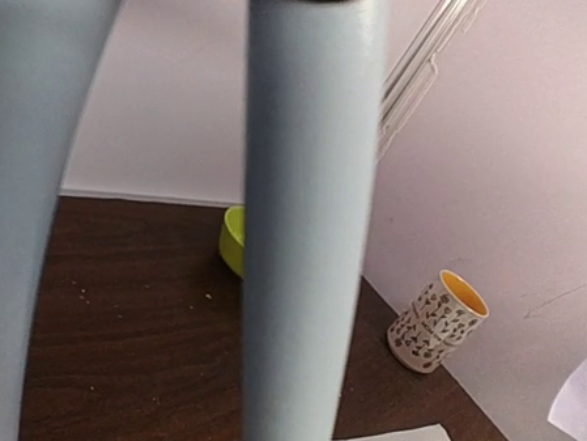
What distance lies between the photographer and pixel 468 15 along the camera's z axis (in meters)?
0.670

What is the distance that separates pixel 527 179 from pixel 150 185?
21.55 inches

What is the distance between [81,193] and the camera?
47.4cm

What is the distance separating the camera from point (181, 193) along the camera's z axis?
1.956 feet

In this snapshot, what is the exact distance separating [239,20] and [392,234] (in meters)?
0.445

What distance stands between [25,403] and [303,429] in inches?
10.90

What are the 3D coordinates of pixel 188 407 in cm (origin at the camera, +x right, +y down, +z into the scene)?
(-8.2, 14.8, 32.1)

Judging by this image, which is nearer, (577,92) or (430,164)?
(577,92)

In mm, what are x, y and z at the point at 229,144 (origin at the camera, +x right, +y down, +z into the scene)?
(-88, -106, 602)

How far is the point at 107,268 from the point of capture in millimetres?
395

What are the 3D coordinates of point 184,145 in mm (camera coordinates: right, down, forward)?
(-139, -97, 549)

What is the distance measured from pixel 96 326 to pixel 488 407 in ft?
1.961

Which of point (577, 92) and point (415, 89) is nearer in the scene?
point (577, 92)

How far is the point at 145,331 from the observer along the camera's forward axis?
36.1cm

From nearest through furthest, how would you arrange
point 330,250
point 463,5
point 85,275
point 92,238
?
point 330,250, point 85,275, point 92,238, point 463,5

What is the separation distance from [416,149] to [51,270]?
1.959 feet

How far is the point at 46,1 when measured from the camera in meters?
0.035

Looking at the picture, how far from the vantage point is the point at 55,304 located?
323 millimetres

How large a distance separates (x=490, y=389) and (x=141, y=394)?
1.817 feet

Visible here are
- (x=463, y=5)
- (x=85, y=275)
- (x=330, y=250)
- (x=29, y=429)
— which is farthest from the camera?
(x=463, y=5)

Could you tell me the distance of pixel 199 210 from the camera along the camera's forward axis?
0.591 metres

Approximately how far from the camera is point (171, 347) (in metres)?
0.362

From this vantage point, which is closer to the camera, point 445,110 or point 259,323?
point 259,323
